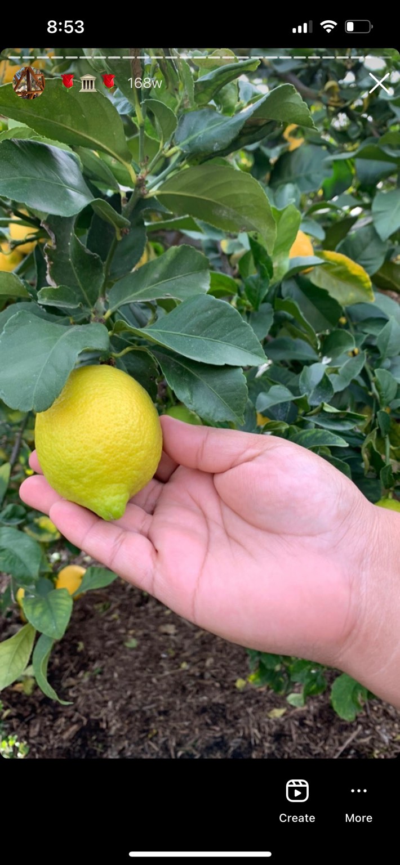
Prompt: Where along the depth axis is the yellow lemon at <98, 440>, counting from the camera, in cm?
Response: Around 38.3cm.

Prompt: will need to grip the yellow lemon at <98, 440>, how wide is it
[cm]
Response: I'd put it at 6.5cm.

